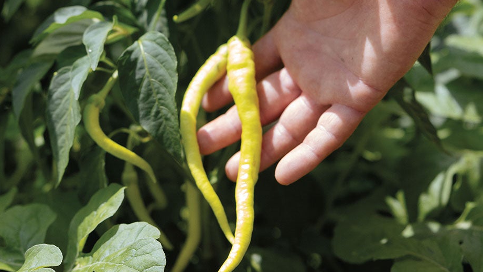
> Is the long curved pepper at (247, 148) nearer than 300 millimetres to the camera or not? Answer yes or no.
No.
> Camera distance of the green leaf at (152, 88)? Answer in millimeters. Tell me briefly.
496 millimetres or so.
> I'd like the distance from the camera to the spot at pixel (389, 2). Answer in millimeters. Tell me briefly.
I'd say 506 millimetres.
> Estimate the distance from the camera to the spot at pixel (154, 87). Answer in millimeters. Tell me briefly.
The camera is 496 millimetres from the spot at pixel (154, 87).
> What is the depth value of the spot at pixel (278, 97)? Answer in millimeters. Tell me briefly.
Around 551 millimetres.
